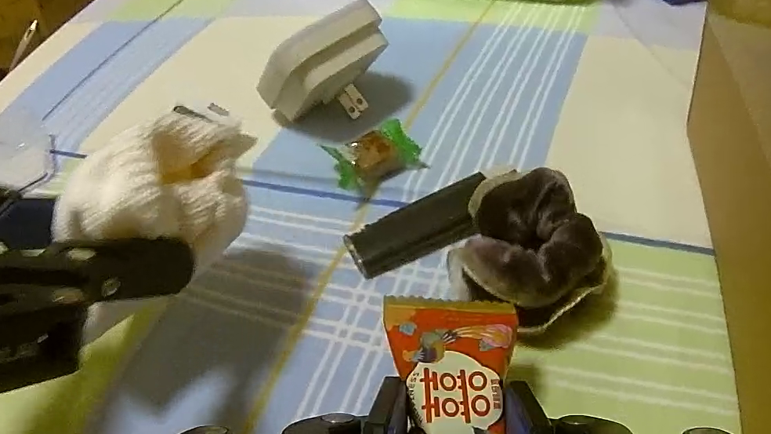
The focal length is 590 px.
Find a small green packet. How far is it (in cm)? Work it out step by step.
Location: (384, 151)
Edge pixels: (336, 172), (411, 139)
Span in the image = √((411 − 336)² + (172 − 139)²) = 82 px
Physical span ≈ 3.9 cm
Distance = focal length × physical span / span in the image = 590 × 3.9 / 82 = 28.1 cm
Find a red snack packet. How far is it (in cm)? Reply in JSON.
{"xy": [454, 349], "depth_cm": 14.9}
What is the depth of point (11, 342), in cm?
9.2
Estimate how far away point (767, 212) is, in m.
0.17
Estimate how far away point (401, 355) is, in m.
0.15
